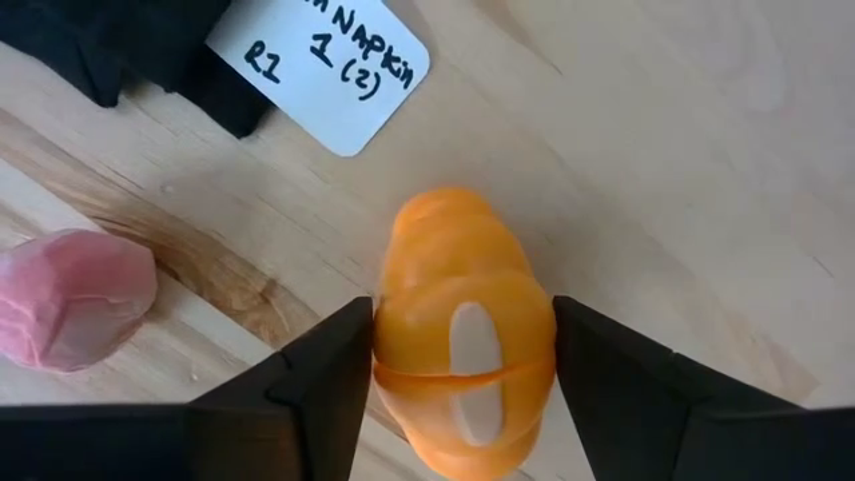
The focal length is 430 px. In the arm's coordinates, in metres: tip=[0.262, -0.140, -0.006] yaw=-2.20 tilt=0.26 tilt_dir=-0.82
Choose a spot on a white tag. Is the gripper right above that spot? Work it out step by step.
White tag: at (327, 54)
Where the gripper would land: (470, 319)
Error right in the picture ≈ -0.035 m
Error up in the picture ≈ 0.066 m
Picture right, in the arm's axes = (cos(yaw), sin(yaw)) = (cos(-2.20), sin(-2.20)) = (-0.589, -0.808)
Picture up, in the arm's axes = (-sin(yaw), cos(yaw)) = (0.808, -0.589)
Move = error right × picture right + error up × picture up = -0.035 × (-0.589, -0.808) + 0.066 × (0.808, -0.589) = (0.074, -0.011) m
Target = tip + move = (0.262, -0.140) + (0.074, -0.011) = (0.336, -0.151) m
Distance to move = √(0.074² + (-0.011)²) = 0.075 m
Lined up (within 0.02 m)? 0.075 ≥ 0.02, so no
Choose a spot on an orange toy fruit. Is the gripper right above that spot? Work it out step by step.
Orange toy fruit: at (464, 334)
Where the gripper would land: (470, 319)
Error right in the picture ≈ -0.004 m
Error up in the picture ≈ 0.004 m
Picture right, in the arm's axes = (cos(yaw), sin(yaw)) = (cos(-2.20), sin(-2.20)) = (-0.589, -0.808)
Picture up, in the arm's axes = (-sin(yaw), cos(yaw)) = (0.808, -0.589)
Move = error right × picture right + error up × picture up = -0.004 × (-0.589, -0.808) + 0.004 × (0.808, -0.589) = (0.006, 0.001) m
Target = tip + move = (0.262, -0.140) + (0.006, 0.001) = (0.268, -0.139) m
Distance to move = √(0.006² + 0.001²) = 0.006 m
Lined up (within 0.02 m)? 0.006 < 0.02, so yes
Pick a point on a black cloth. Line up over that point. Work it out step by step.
Black cloth: at (104, 40)
Where the gripper would land: (470, 319)
Error right in the picture ≈ -0.083 m
Error up in the picture ≈ 0.067 m
Picture right, in the arm's axes = (cos(yaw), sin(yaw)) = (cos(-2.20), sin(-2.20)) = (-0.589, -0.808)
Picture up, in the arm's axes = (-sin(yaw), cos(yaw)) = (0.808, -0.589)
Move = error right × picture right + error up × picture up = -0.083 × (-0.589, -0.808) + 0.067 × (0.808, -0.589) = (0.103, 0.028) m
Target = tip + move = (0.262, -0.140) + (0.103, 0.028) = (0.365, -0.112) m
Distance to move = √(0.103² + 0.028²) = 0.107 m
Lined up to begin with (within 0.02 m)? 0.107 ≥ 0.02, so no
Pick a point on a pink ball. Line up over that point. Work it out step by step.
Pink ball: at (78, 274)
Where the gripper would land: (470, 319)
Error right in the picture ≈ -0.083 m
Error up in the picture ≈ 0.016 m
Picture right, in the arm's axes = (cos(yaw), sin(yaw)) = (cos(-2.20), sin(-2.20)) = (-0.589, -0.808)
Picture up, in the arm's axes = (-sin(yaw), cos(yaw)) = (0.808, -0.589)
Move = error right × picture right + error up × picture up = -0.083 × (-0.589, -0.808) + 0.016 × (0.808, -0.589) = (0.062, 0.058) m
Target = tip + move = (0.262, -0.140) + (0.062, 0.058) = (0.324, -0.082) m
Distance to move = √(0.062² + 0.058²) = 0.085 m
Lined up to begin with (within 0.02 m)? 0.085 ≥ 0.02, so no
